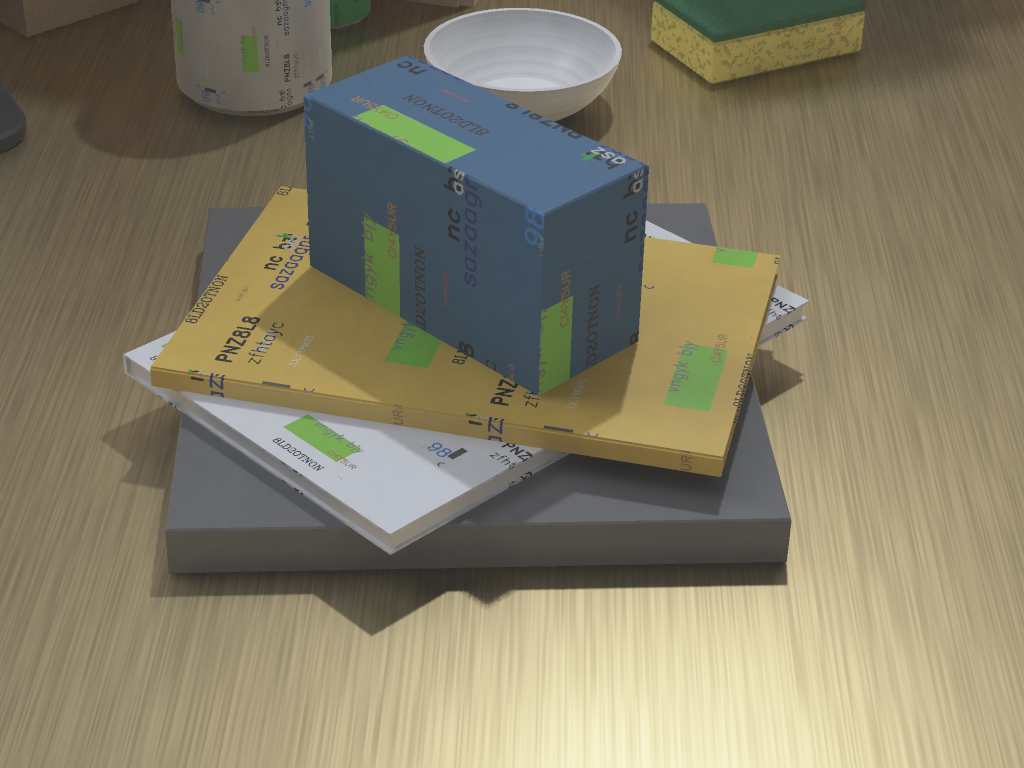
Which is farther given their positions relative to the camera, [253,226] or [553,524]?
[253,226]

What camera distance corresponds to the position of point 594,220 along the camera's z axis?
826mm

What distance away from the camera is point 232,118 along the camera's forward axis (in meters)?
1.140

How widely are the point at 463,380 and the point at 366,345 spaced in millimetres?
48

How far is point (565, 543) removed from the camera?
0.816 meters

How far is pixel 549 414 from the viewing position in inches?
32.99

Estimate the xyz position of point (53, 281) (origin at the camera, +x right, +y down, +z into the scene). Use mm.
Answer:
(-217, -48, 995)

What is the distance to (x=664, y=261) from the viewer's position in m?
0.940

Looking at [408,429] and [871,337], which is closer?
[408,429]

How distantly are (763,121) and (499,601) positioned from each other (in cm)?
43.6

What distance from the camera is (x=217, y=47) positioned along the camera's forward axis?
111.6cm

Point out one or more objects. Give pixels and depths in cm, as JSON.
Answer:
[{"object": "box", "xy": [476, 220], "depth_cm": 83.2}]

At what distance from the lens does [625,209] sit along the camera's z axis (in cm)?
83.7

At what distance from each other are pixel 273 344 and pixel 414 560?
0.121 m

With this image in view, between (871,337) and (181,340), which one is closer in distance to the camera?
(181,340)

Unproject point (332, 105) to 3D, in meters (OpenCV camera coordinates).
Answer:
(-0.075, -0.116, 0.875)

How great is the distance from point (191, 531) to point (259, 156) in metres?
0.348

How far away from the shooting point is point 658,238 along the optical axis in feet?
3.202
